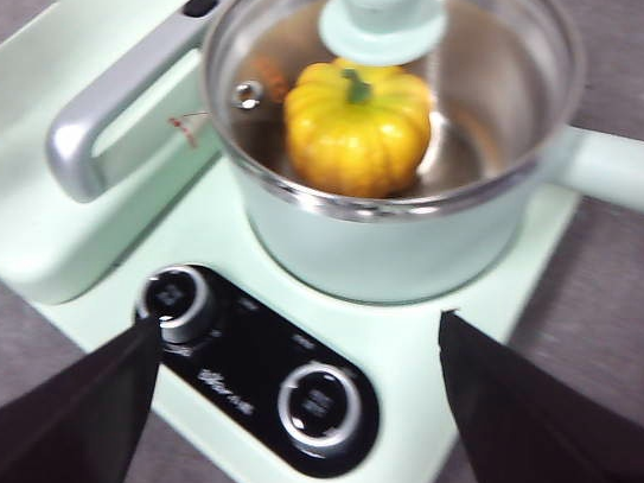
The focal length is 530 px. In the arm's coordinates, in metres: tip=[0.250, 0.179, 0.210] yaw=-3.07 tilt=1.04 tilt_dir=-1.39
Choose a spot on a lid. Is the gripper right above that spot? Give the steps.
Lid: at (383, 8)
Where the gripper would land: (350, 461)
Error right in the picture ~ 0.030 m
Error up in the picture ~ 0.127 m
Picture right, in the arm's axes = (cos(yaw), sin(yaw)) = (cos(-3.07), sin(-3.07)) = (-0.997, -0.072)
Picture up, in the arm's axes = (-sin(yaw), cos(yaw)) = (0.072, -0.997)
Move = error right * picture right + error up * picture up = 0.030 * (-0.997, -0.072) + 0.127 * (0.072, -0.997) = (-0.021, -0.129) m
Goal = tip + move = (0.250, 0.179) + (-0.021, -0.129) = (0.229, 0.050) m
Distance to move = sqrt((-0.021)**2 + (-0.129)**2) = 0.131 m
Lined up (within 0.02 m)? 0.131 >= 0.02, so no
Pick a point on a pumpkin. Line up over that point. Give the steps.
Pumpkin: at (357, 131)
Where the gripper would land: (350, 461)
Error right in the picture ~ 0.016 m
Error up in the picture ~ 0.136 m
Picture right, in the arm's axes = (cos(yaw), sin(yaw)) = (cos(-3.07), sin(-3.07)) = (-0.997, -0.072)
Picture up, in the arm's axes = (-sin(yaw), cos(yaw)) = (0.072, -0.997)
Move = error right * picture right + error up * picture up = 0.016 * (-0.997, -0.072) + 0.136 * (0.072, -0.997) = (-0.006, -0.137) m
Goal = tip + move = (0.250, 0.179) + (-0.006, -0.137) = (0.244, 0.042) m
Distance to move = sqrt((-0.006)**2 + (-0.137)**2) = 0.137 m
Lined up before the move (within 0.02 m)? 0.137 >= 0.02, so no
